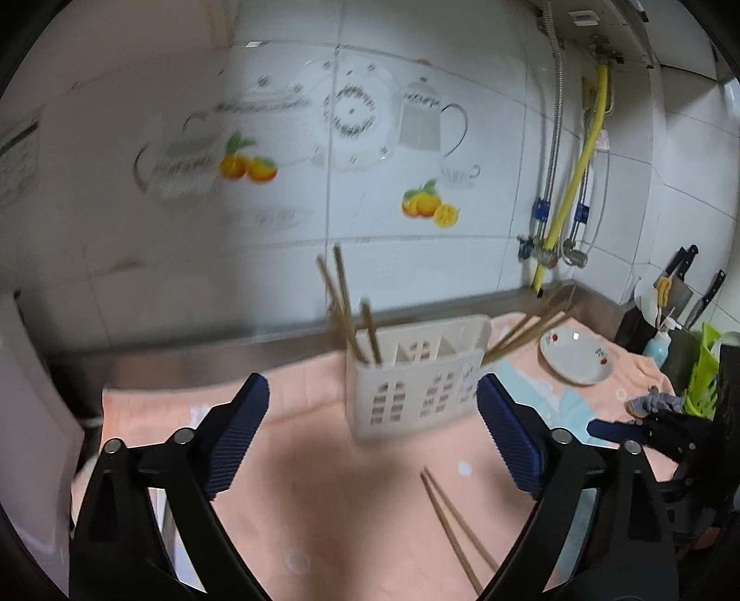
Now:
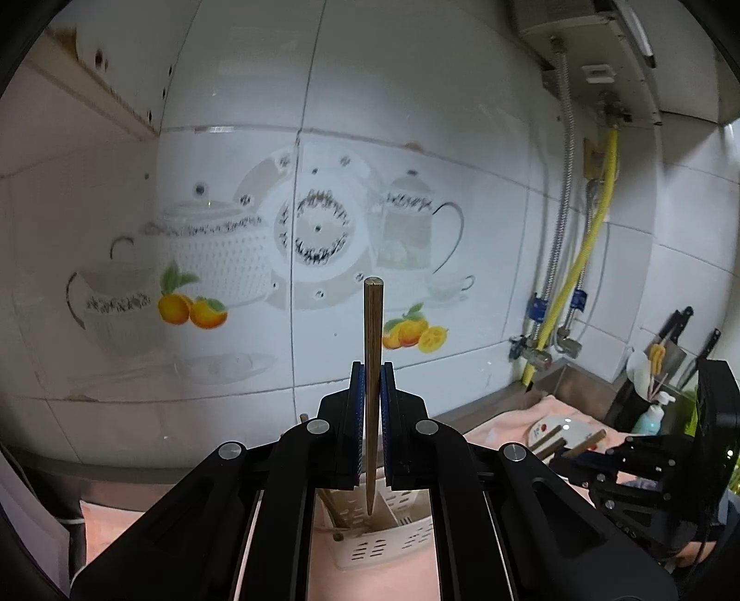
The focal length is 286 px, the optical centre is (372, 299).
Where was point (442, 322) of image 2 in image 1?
[454, 202]
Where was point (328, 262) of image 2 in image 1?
[359, 136]
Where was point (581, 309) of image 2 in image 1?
[584, 222]
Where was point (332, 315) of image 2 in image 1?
[361, 179]
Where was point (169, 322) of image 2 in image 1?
[227, 178]
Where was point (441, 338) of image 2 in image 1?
[454, 217]
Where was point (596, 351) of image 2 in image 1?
[603, 272]
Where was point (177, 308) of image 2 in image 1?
[237, 166]
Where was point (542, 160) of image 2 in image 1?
[538, 86]
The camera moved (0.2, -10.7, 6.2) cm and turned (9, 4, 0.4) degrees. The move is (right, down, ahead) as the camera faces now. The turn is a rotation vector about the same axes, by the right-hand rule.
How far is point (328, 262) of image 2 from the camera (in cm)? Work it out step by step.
In image 1: (359, 136)
Lens distortion: too large to triangulate
Depth ≈ 25.6 cm
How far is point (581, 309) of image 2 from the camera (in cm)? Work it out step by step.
In image 1: (584, 222)
Lens distortion: too large to triangulate
Depth ≈ 44.8 cm
